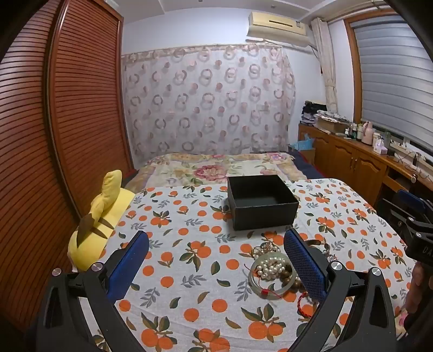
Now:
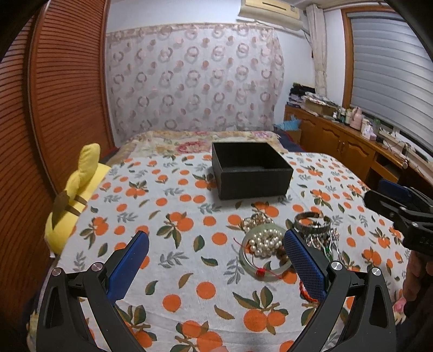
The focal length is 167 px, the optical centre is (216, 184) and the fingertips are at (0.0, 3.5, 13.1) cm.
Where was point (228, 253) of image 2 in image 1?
[239, 276]
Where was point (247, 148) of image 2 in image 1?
[258, 181]
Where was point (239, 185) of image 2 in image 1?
[251, 218]
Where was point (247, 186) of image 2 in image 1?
[257, 218]
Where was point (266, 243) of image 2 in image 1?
[271, 269]
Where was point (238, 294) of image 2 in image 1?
[245, 309]
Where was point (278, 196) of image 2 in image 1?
[285, 226]
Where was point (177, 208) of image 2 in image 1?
[197, 237]
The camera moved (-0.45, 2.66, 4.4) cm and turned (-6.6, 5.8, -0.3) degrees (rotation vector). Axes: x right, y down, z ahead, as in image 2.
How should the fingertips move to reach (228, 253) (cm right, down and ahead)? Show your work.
Same point in image 1: (239, 276)
Lens distortion: too large to triangulate
Depth: about 20.0 cm
Right of the camera: about 1.5 cm
Down from the camera: about 8.8 cm
Offset = (right, down, depth) - fingertips = (1.5, 8.8, 20.0) - (0.0, 3.5, 13.1) = (1.5, 5.3, 6.9) cm
Between the fingers? no
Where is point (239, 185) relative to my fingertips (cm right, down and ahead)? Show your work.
Same point in image 1: (251, 218)
Lens distortion: too large to triangulate
Depth: about 26.9 cm
Right of the camera: about 3.8 cm
Down from the camera: about 0.3 cm
Offset = (right, down, depth) - fingertips = (3.8, 0.3, 26.9) - (0.0, 3.5, 13.1) = (3.8, -3.2, 13.8) cm
Between the fingers? no
